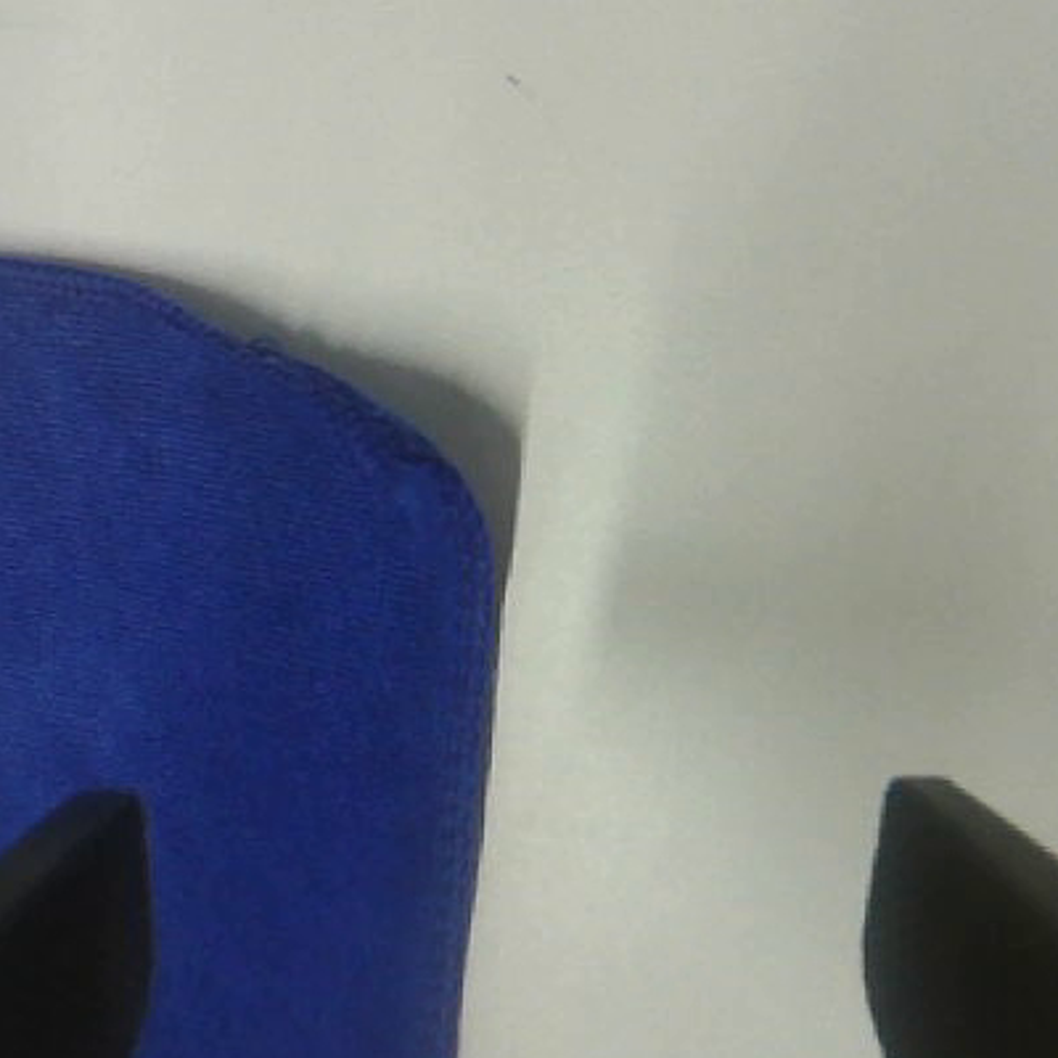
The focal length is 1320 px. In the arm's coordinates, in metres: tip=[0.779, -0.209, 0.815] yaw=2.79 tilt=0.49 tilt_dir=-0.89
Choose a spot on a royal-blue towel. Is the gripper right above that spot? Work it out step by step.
Royal-blue towel: at (14, 543)
Where the gripper would land: (666, 741)
Gap right in the image: about -0.104 m
Gap up in the image: about 0.019 m
Image right, in the arm's axes = (cos(yaw), sin(yaw)) = (cos(2.79), sin(2.79)) = (-0.939, 0.344)
Image up, in the arm's axes = (-sin(yaw), cos(yaw)) = (-0.344, -0.939)
Move = gap right * image right + gap up * image up = -0.104 * (-0.939, 0.344) + 0.019 * (-0.344, -0.939) = (0.091, -0.054) m
Target = tip + move = (0.779, -0.209) + (0.091, -0.054) = (0.870, -0.263) m
Length of the move = sqrt(0.091^2 + (-0.054)^2) = 0.106 m
Lined up (within 0.02 m)? 0.106 >= 0.02, so no
